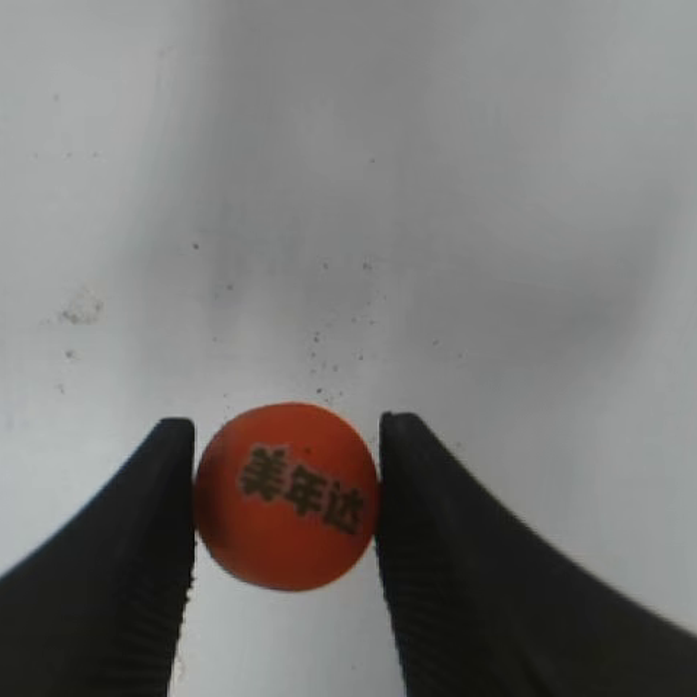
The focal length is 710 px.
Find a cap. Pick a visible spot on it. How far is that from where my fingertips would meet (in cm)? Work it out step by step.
Where the fingertips would meet: at (291, 475), depth ≈ 12.1 cm
Cap: at (286, 495), depth ≈ 10.4 cm
Ahead = object depth - fingertip depth = 10.4 - 12.1 = -1.7 cm
Right of the fingertips ≈ 0.0 cm
Down from the fingertips ≈ -0.1 cm
Total distance = sqrt(ahead^2 + right^2 + down^2) = sqrt((-1.7)^2 + 0.0^2 + (-0.1)^2) = 1.7 cm
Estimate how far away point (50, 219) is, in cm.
14.1
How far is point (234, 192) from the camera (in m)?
0.141
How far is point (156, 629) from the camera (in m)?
0.090
